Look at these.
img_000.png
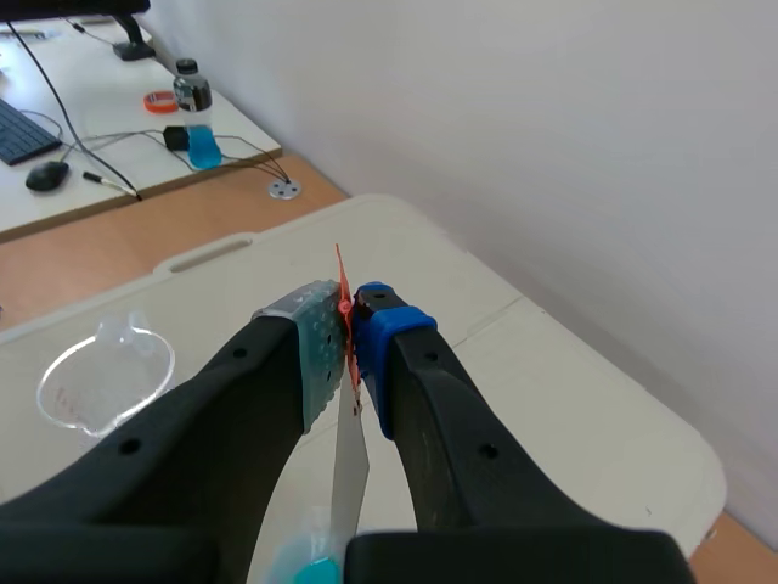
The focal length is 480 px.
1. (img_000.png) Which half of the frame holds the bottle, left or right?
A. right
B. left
B
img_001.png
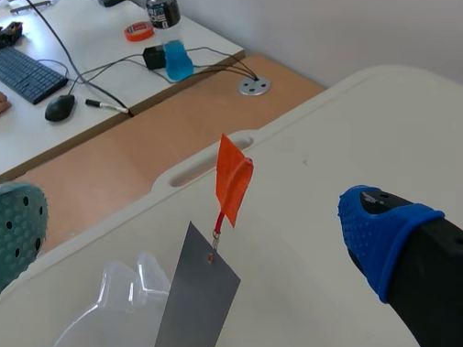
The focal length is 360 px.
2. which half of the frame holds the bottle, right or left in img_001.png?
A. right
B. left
B
